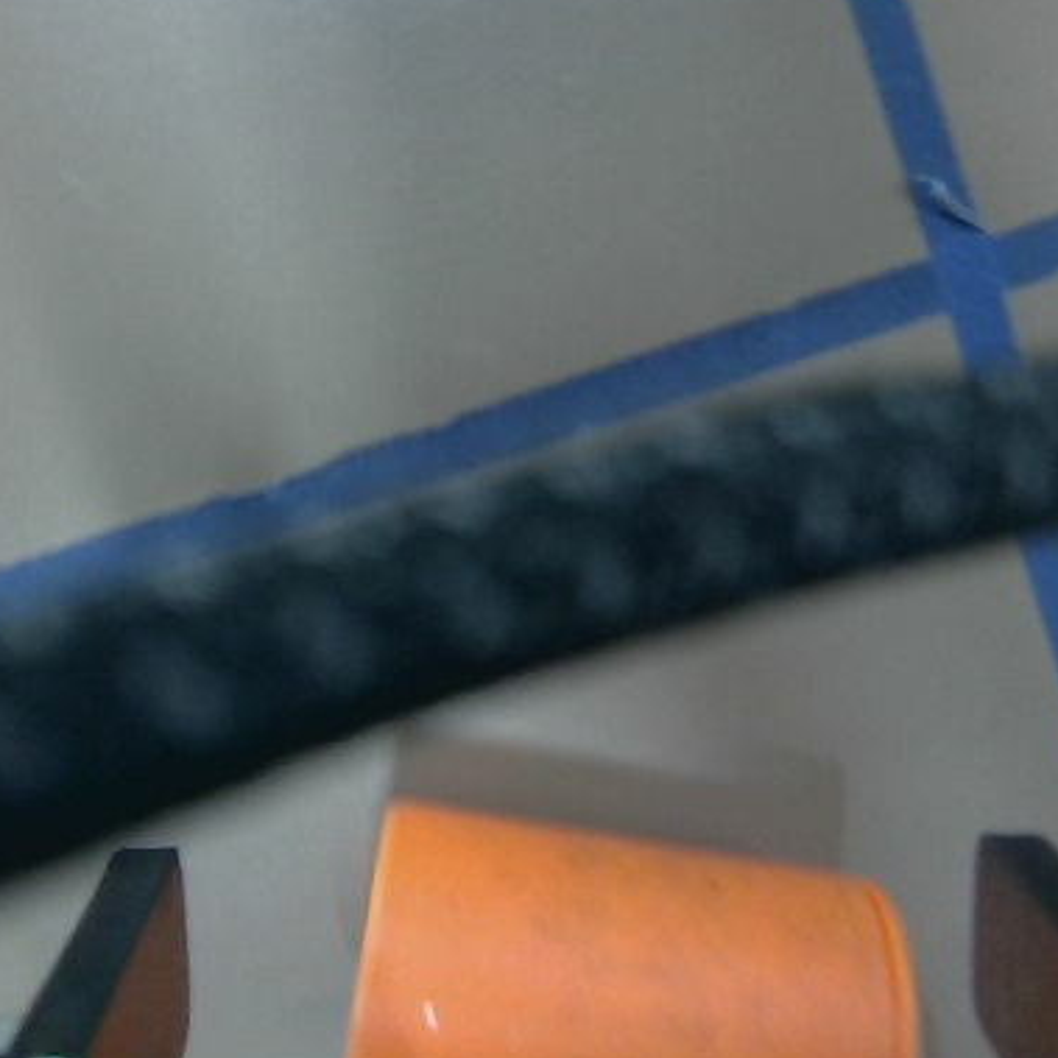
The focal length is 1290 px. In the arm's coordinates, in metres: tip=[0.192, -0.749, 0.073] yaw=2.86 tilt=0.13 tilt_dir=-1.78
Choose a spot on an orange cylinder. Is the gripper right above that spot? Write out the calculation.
Orange cylinder: at (629, 950)
Where the gripper would land: (546, 740)
Gap right in the image ≈ 0.010 m
Gap up in the image ≈ -0.021 m
Image right, in the arm's axes = (cos(yaw), sin(yaw)) = (cos(2.86), sin(2.86)) = (-0.961, 0.278)
Image up, in the arm's axes = (-sin(yaw), cos(yaw)) = (-0.278, -0.961)
Move = gap right × image right + gap up × image up = 0.010 × (-0.961, 0.278) + (-0.021) × (-0.278, -0.961) = (-0.004, 0.023) m
Goal = tip + move = (0.192, -0.749) + (-0.004, 0.023) = (0.188, -0.726) m
Length of the move = √((-0.004)² + 0.023²) = 0.023 m
Lined up (within 0.02 m)? 0.023 ≥ 0.02, so no
